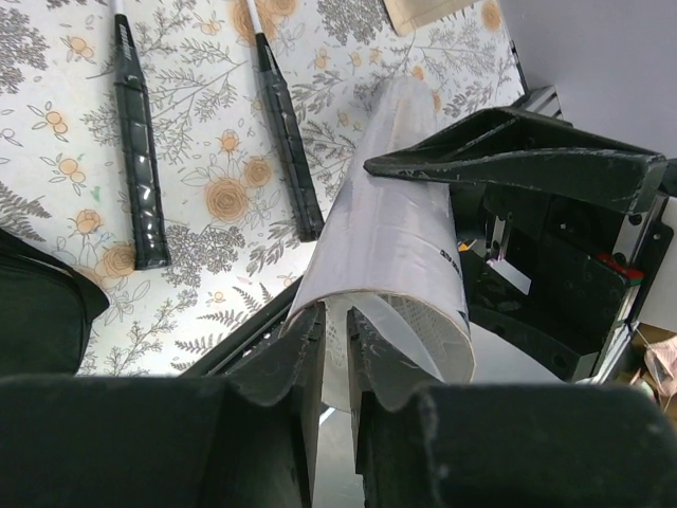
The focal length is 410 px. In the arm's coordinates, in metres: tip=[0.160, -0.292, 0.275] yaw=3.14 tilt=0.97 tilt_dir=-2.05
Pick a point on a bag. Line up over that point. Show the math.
Bag: pixel (50, 304)
Where the gripper would land: (172, 266)
Error right in the picture ≈ -0.090 m
Error up in the picture ≈ -0.024 m
Picture right, in the arm's axes = (cos(yaw), sin(yaw)) = (cos(3.14), sin(3.14)) = (-1.000, 0.002)
Picture up, in the arm's axes = (-sin(yaw), cos(yaw)) = (-0.002, -1.000)
Move = error right × picture right + error up × picture up = -0.090 × (-1.000, 0.002) + (-0.024) × (-0.002, -1.000) = (0.090, 0.024) m
Goal = tip + move = (0.160, -0.292) + (0.090, 0.024) = (0.250, -0.268) m
Length of the move = √(0.090² + 0.024²) = 0.093 m
Lined up before moving (within 0.02 m)? 0.093 ≥ 0.02, so no
